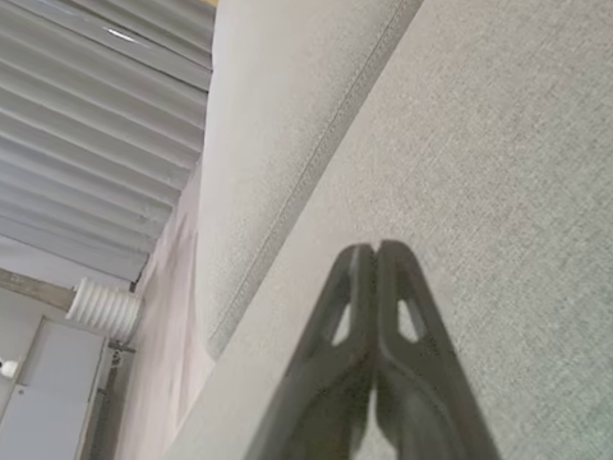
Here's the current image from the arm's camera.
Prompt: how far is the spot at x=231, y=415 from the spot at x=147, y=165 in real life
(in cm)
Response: 386.5

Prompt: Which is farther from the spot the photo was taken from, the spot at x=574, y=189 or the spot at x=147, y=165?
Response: spot at x=147, y=165

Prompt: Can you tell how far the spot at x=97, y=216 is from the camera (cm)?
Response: 422.1

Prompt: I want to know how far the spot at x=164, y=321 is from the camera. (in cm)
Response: 299.0

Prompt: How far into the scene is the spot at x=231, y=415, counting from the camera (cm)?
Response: 39.9

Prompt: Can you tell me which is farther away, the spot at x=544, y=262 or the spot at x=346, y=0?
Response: spot at x=346, y=0

